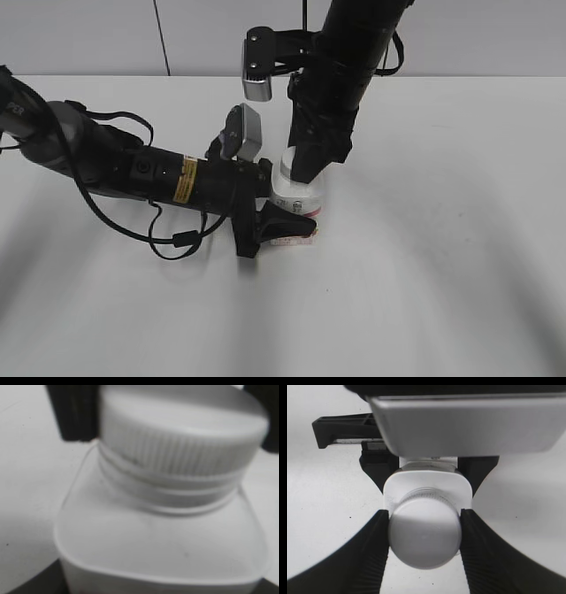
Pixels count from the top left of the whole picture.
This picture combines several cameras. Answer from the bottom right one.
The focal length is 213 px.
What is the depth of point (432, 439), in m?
0.070
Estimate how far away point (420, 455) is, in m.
0.074
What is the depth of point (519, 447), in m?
0.075
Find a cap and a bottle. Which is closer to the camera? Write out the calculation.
Cap: at (424, 538), depth ≈ 10.3 cm
Bottle: at (426, 483), depth ≈ 12.7 cm
Compare the depths: 10.3 < 12.7
Closer: cap
